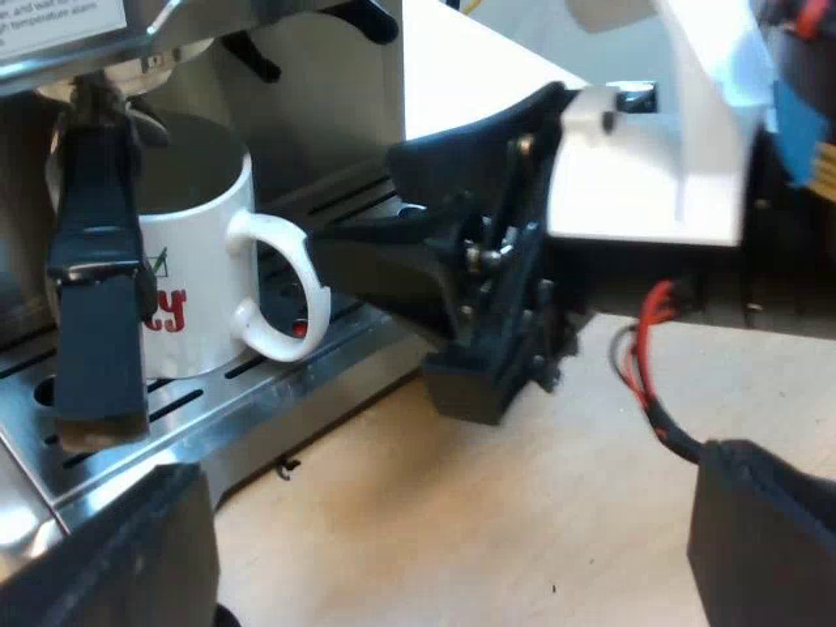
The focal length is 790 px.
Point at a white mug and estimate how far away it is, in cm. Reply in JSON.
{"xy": [201, 227], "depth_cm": 31.5}
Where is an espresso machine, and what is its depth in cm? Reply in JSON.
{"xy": [303, 75], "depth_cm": 42.7}
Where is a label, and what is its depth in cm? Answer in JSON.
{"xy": [68, 26], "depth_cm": 21.8}
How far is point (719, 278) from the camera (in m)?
0.213
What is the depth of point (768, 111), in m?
0.200
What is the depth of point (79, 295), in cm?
20.9
